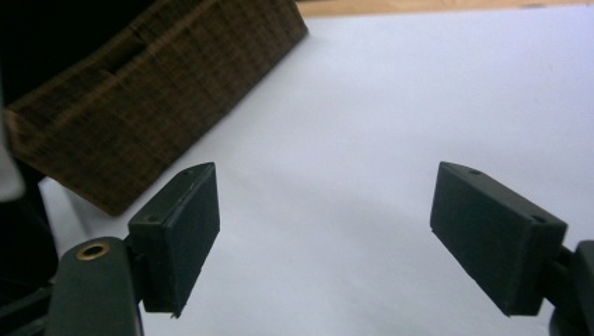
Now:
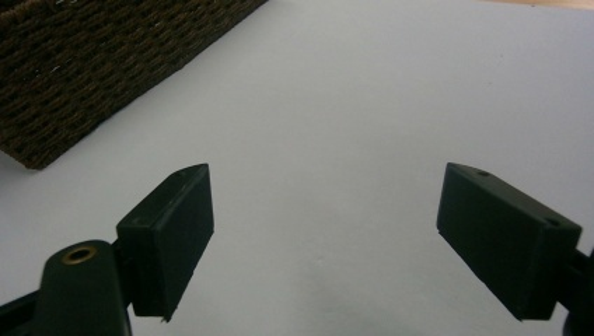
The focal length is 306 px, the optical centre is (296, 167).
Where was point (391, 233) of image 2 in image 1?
[426, 272]
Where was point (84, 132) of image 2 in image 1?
[152, 181]
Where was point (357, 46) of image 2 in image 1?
[389, 75]
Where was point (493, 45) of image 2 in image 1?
[537, 55]
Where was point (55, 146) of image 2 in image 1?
[131, 196]
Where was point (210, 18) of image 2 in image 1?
[251, 66]
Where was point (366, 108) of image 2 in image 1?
[398, 139]
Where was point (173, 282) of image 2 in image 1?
on the gripper
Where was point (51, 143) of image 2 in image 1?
[127, 194]
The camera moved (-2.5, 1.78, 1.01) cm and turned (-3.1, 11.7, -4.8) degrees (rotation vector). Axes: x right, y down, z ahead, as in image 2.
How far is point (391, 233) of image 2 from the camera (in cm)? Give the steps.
Match in image 1: (426, 272)
Lens distortion: small
Corrected for the turn = (426, 272) rotated by (3.1, -11.7, 4.8) degrees = (348, 255)
Disparity in x = 348 − 391 = -43 px
Pixels from centre = 348 − 296 = 52 px
Depth = (focal length × move right − pixels from centre × move ahead) ÷ disparity = (306 × (-2.5) − 52 × 1.01) ÷ (-43) = (-765 − 52.52) ÷ (-43) = -817.52 ÷ (-43) = 19.0 cm
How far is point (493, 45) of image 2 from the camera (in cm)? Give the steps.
Match in image 1: (537, 55)
Lens distortion: small
Corrected for the turn = (537, 55) rotated by (3.1, -11.7, 4.8) degrees = (460, 67)
Disparity in x = 460 − 493 = -33 px
Pixels from centre = 460 − 296 = 164 px
Depth = (focal length × move right − pixels from centre × move ahead) ÷ disparity = (306 × (-2.5) − 164 × 1.01) ÷ (-33) = (-765 − 165.64) ÷ (-33) = -930.64 ÷ (-33) = 28.2 cm
